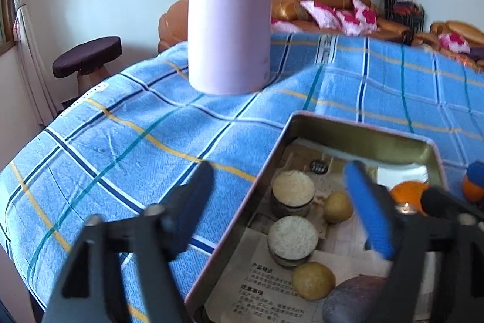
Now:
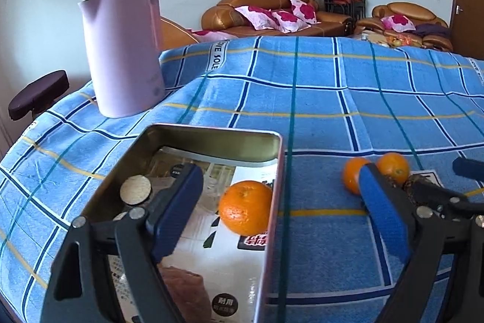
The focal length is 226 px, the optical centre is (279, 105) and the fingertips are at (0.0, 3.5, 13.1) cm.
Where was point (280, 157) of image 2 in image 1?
[441, 163]
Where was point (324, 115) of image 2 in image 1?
[434, 127]
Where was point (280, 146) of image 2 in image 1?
[435, 154]
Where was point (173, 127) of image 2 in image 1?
[319, 119]
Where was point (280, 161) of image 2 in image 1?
[439, 168]
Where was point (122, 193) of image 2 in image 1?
[276, 192]
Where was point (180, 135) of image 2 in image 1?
[324, 129]
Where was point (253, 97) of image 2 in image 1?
[369, 98]
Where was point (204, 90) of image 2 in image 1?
[320, 82]
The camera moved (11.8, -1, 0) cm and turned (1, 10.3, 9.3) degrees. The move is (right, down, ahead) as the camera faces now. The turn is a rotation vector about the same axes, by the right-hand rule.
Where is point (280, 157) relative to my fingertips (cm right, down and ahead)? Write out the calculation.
In image 1: (441, 163)
Lens distortion: too large to triangulate
Estimated depth ≈ 17.9 cm
Right of the camera = (x - centre x) * depth / focal length = (280 - 279) * 17.9 / 226 = 0.1 cm
Down from the camera = (y - centre y) * depth / focal length = (157 - 105) * 17.9 / 226 = 4.1 cm
Offset = (right, down, depth) - fingertips = (0.1, 4.1, 17.9) - (0.0, 3.5, 13.1) = (0.1, 0.6, 4.8) cm
Between the fingers? no
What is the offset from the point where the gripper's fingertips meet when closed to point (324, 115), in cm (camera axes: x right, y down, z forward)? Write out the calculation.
In image 1: (434, 127)
Lens distortion: too large to triangulate
Estimated depth ≈ 31.4 cm
Right of the camera = (x - centre x) * depth / focal length = (324 - 279) * 31.4 / 226 = 6.3 cm
Down from the camera = (y - centre y) * depth / focal length = (115 - 105) * 31.4 / 226 = 1.4 cm
Offset = (right, down, depth) - fingertips = (6.3, 1.4, 31.4) - (0.0, 3.5, 13.1) = (6.3, -2.1, 18.3) cm
Between the fingers? no
